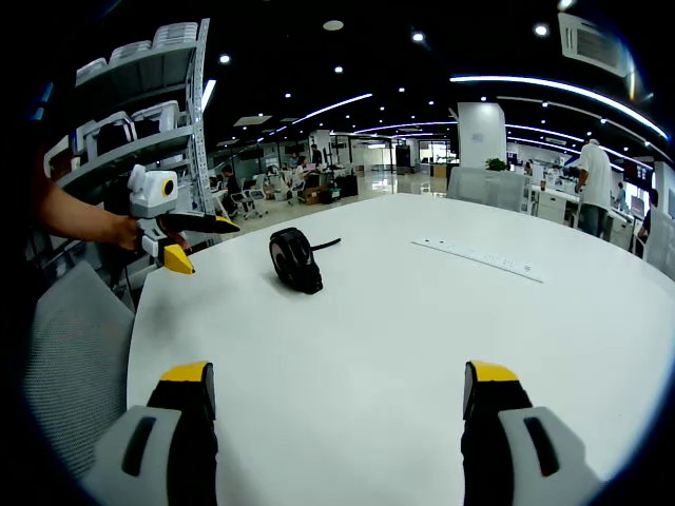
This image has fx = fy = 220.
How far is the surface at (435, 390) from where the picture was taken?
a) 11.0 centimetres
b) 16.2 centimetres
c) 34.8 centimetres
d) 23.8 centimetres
b
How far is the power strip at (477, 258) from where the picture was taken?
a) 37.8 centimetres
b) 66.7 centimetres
a
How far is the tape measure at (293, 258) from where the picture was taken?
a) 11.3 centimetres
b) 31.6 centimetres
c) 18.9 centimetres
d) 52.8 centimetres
b
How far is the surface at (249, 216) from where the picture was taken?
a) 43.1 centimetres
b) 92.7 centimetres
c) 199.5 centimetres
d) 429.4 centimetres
d
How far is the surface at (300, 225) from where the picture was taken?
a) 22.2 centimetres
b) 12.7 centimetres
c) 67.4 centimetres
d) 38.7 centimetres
c
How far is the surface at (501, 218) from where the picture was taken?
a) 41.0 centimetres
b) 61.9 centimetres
b
